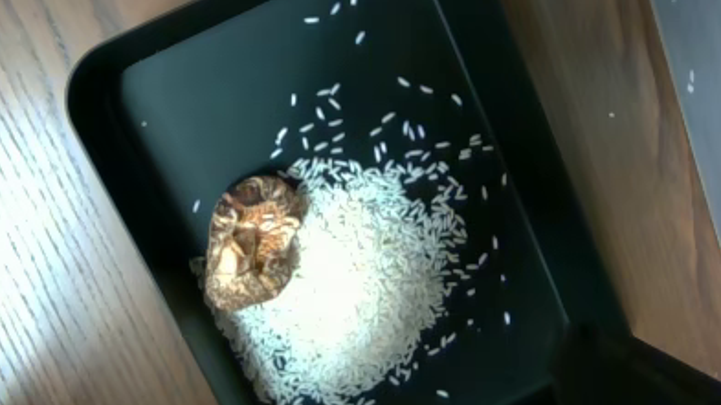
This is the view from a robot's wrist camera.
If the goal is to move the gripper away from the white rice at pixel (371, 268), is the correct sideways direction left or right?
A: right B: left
B: left
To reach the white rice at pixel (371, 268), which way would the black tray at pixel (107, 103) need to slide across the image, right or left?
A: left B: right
B: right
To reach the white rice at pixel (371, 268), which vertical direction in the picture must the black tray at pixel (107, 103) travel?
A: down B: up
A: down
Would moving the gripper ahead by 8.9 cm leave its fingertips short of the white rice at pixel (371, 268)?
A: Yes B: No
A: Yes
